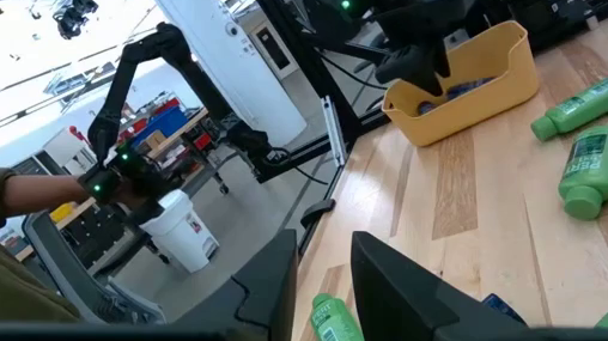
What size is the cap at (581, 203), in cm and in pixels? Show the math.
Actual size ≈ 2.5 cm
Endpoints: (578, 218), (586, 187)
Apparent size = sqrt((586 - 578)^2 + (218 - 187)^2) = 32 px
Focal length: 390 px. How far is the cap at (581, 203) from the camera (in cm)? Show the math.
Depth = focal length * actual size / apparent size = 390 * 2.5 / 32 = 30.5 cm
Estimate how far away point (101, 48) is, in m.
4.487
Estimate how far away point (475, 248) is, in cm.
35.0
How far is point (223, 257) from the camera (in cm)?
316.0
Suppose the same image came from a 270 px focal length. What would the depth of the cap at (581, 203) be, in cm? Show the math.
Depth = focal length * actual size / apparent size = 270 * 2.5 / 32 = 21.1 cm
